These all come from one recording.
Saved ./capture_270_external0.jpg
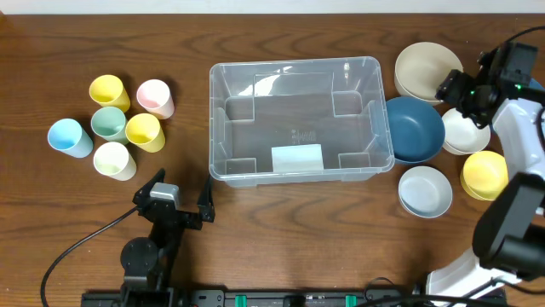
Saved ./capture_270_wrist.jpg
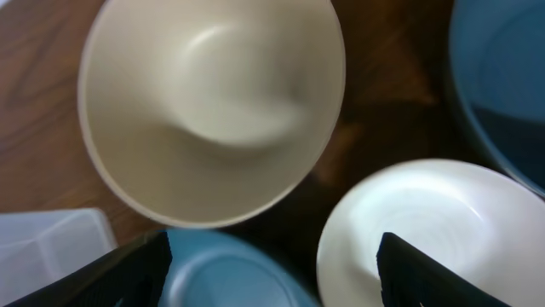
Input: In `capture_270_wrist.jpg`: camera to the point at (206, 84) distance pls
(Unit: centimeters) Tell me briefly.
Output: 21.8 cm from the camera.
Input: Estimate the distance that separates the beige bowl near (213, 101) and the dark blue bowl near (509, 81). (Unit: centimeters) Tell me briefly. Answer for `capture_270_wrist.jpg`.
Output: It's about 19.6 cm.
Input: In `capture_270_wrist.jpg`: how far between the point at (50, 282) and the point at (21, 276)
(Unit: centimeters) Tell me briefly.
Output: approx 3.7 cm
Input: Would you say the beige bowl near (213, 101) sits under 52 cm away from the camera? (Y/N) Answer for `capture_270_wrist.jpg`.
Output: Y
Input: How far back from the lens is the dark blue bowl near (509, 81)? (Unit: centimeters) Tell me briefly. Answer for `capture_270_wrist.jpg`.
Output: Around 16.4 cm.
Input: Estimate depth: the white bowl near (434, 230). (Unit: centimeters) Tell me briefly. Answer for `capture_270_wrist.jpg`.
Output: It's 17.4 cm away.
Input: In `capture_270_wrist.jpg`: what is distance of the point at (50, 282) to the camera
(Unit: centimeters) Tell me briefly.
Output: Somewhere near 25.2 cm.
